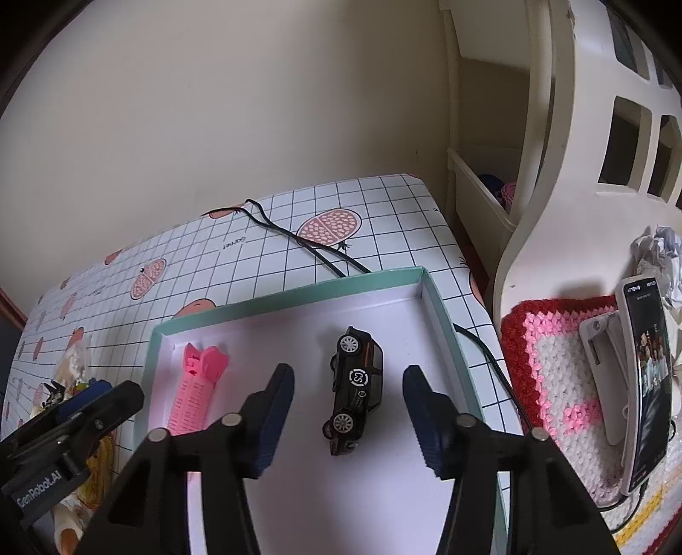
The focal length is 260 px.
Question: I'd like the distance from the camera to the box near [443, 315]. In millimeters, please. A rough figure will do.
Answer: About 154 mm

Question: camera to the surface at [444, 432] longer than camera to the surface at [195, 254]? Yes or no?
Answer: No

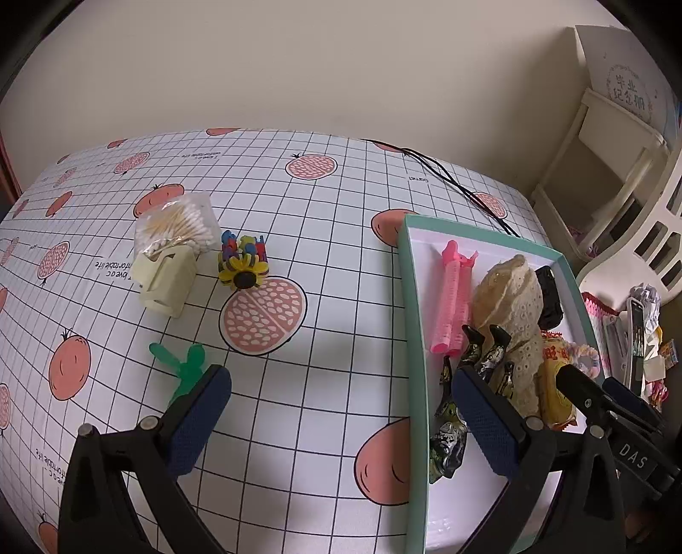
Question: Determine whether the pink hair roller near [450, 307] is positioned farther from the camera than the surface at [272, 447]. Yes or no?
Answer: Yes

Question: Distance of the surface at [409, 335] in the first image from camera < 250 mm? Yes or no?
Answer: Yes

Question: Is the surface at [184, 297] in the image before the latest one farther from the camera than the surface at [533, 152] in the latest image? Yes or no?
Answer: No

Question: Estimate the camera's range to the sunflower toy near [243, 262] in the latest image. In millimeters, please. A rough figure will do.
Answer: About 175 mm

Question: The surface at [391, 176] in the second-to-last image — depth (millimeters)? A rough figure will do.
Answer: About 317 mm

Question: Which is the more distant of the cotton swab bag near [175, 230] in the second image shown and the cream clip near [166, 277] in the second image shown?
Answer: The cotton swab bag

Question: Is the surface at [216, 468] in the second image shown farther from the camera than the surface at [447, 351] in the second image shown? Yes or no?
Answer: No

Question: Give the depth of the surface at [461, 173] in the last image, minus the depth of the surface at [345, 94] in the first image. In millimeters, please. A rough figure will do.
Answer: 80 mm

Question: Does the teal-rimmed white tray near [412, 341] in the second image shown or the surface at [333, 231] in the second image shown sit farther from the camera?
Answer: The surface at [333, 231] in the second image shown

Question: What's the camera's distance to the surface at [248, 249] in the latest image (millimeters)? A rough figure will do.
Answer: About 178 mm

